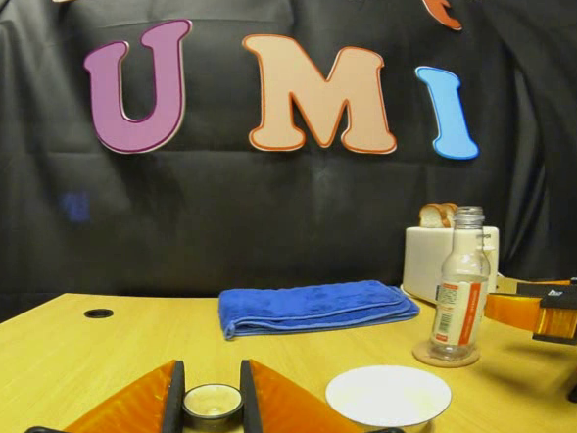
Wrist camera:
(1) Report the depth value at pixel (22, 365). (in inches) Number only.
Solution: 8.3
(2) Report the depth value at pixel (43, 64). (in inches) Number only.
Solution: 19.4
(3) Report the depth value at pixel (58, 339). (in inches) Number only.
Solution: 12.1
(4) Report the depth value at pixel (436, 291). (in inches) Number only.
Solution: 20.8
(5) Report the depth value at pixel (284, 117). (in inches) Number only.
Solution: 25.3
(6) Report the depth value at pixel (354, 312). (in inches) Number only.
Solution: 19.0
